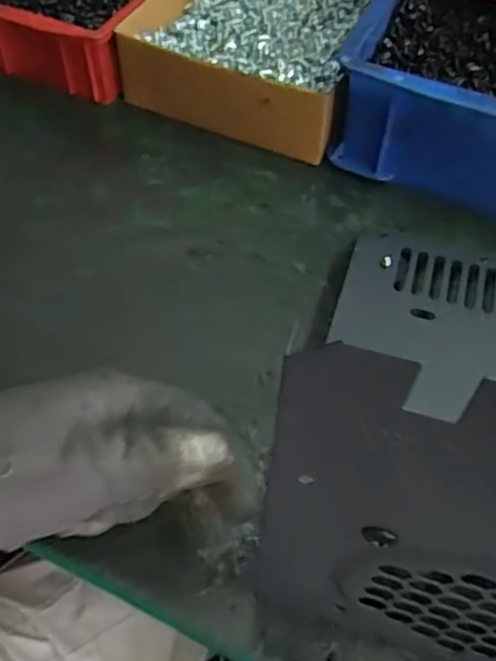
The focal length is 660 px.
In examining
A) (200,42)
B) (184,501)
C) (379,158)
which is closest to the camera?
(184,501)

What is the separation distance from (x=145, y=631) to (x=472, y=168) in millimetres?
367

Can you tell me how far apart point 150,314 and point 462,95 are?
21.9 cm

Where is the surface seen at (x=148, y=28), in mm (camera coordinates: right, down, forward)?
(-73, -222, 481)

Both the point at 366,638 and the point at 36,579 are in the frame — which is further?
the point at 36,579

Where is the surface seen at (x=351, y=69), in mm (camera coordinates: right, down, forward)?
(62, -157, 392)

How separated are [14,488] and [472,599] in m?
0.150

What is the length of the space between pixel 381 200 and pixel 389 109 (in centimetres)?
6.1

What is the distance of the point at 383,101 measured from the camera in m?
0.400

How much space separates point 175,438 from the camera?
0.234 metres

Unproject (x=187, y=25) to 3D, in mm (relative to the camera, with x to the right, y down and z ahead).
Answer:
(-47, -236, 504)

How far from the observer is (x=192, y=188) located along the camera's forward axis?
0.440m

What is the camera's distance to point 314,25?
519mm

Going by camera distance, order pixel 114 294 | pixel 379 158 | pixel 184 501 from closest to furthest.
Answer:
pixel 184 501
pixel 114 294
pixel 379 158

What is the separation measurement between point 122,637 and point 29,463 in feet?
0.855

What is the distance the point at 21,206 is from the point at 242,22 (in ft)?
0.782

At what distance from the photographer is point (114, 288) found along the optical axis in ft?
1.271

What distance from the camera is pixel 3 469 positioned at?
0.217 m

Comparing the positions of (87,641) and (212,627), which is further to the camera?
(87,641)

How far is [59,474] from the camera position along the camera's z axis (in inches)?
8.68

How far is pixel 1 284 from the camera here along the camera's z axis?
1.252 ft

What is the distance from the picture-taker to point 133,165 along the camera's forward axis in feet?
1.492
